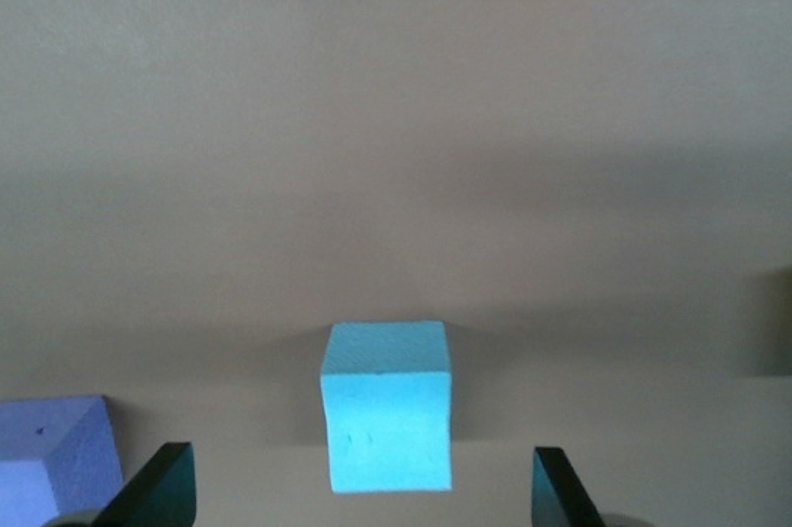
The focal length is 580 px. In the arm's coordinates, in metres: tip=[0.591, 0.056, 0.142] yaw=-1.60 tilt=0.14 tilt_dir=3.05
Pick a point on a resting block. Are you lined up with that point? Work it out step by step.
Resting block: at (388, 370)
Going straight down, the gripper lands at: (385, 292)
Offset right in the picture ≈ 0.003 m
Offset up in the picture ≈ -0.020 m
Picture right, in the arm's axes = (cos(yaw), sin(yaw)) = (cos(-1.60), sin(-1.60)) = (-0.029, -1.000)
Picture up, in the arm's axes = (-sin(yaw), cos(yaw)) = (1.000, -0.029)
Move = offset right × picture right + offset up × picture up = 0.003 × (-0.029, -1.000) + (-0.020) × (1.000, -0.029) = (-0.020, -0.002) m
Target = tip + move = (0.591, 0.056) + (-0.020, -0.002) = (0.571, 0.054) m
Distance to move = √((-0.020)² + (-0.002)²) = 0.02010 m
Lined up (within 0.02 m)? 0.02010 ≥ 0.02, so no
